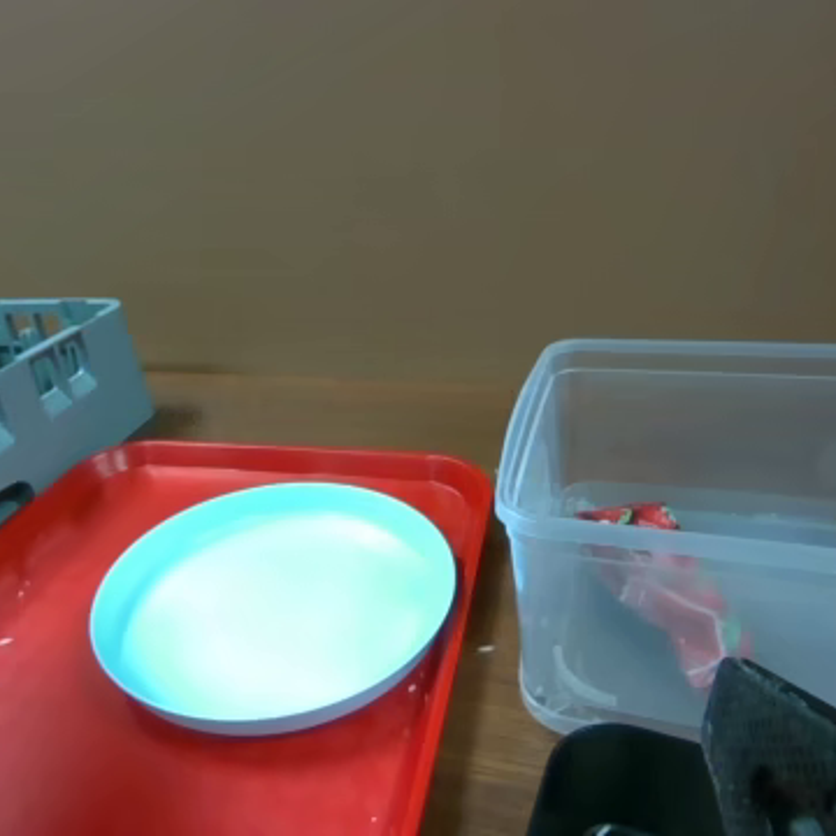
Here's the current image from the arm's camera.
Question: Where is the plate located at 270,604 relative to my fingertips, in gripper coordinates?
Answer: Left: 4.0 centimeters, then down: 18.3 centimeters, then forward: 24.6 centimeters.

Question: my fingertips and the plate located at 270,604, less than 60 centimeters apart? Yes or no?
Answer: Yes.

